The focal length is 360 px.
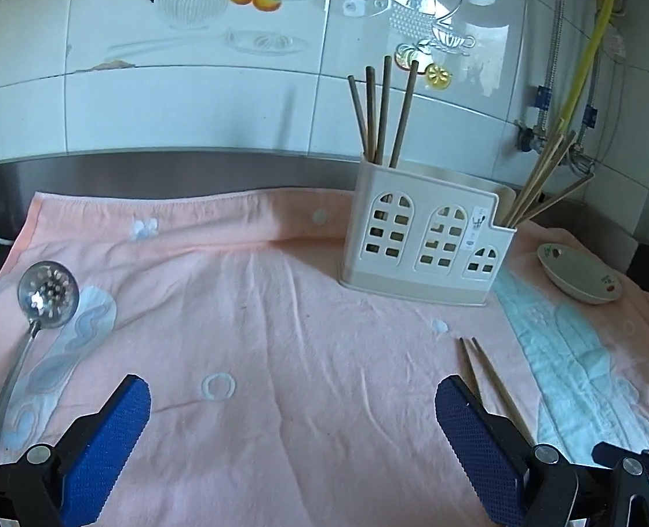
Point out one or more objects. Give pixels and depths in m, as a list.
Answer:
- pink towel (266, 310): 0.339 m

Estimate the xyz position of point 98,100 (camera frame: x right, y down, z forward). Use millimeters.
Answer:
(-274, -209, 345)

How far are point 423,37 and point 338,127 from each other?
0.187 meters

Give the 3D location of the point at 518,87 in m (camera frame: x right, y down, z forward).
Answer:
(0.334, -0.299, 0.487)

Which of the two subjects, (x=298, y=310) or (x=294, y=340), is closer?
(x=294, y=340)

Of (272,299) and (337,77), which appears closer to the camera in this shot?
(272,299)

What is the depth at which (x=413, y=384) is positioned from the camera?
28.7cm

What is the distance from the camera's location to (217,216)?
1.394 feet

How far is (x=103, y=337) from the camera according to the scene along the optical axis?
0.258 meters

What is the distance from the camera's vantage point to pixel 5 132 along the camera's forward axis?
311 millimetres

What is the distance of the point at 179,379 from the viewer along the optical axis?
0.798 feet

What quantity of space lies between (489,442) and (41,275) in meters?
0.350

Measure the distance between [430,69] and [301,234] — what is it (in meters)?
0.306

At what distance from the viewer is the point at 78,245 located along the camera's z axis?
0.360 metres

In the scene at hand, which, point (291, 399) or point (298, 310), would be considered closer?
point (291, 399)

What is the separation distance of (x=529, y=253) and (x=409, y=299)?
1.072 feet

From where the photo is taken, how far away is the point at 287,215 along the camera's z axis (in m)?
0.446

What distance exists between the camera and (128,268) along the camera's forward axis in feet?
1.146
